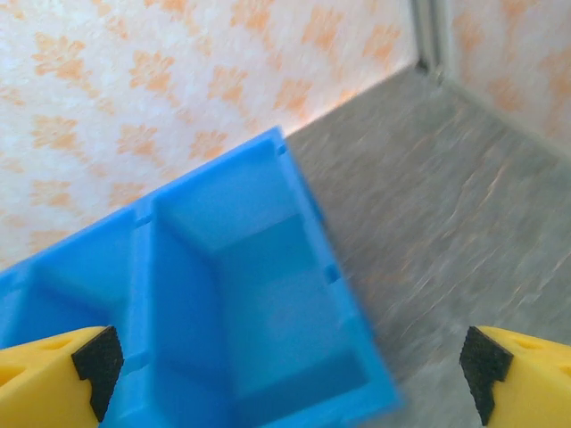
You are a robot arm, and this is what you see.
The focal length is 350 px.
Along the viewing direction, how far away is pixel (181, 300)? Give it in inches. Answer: The depth is 12.4 inches.
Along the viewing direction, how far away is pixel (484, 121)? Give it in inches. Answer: The depth is 15.2 inches.
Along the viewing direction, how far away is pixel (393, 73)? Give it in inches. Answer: The depth is 20.4 inches.
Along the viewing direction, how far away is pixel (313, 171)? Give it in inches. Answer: The depth is 17.3 inches.
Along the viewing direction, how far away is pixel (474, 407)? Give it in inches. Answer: The depth is 9.5 inches.
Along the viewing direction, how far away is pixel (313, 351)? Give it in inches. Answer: The depth is 11.9 inches.
